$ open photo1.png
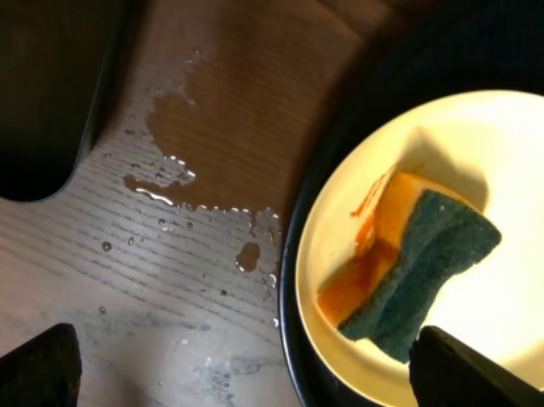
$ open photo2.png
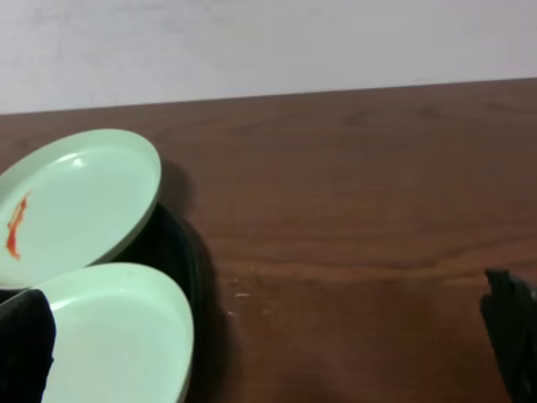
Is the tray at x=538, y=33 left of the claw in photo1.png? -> no
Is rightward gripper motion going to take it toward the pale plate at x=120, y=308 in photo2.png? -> no
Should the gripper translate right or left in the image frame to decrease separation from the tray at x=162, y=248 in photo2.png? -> left
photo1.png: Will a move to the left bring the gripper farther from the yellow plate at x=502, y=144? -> yes
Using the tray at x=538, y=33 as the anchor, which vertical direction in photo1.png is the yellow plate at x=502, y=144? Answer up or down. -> down
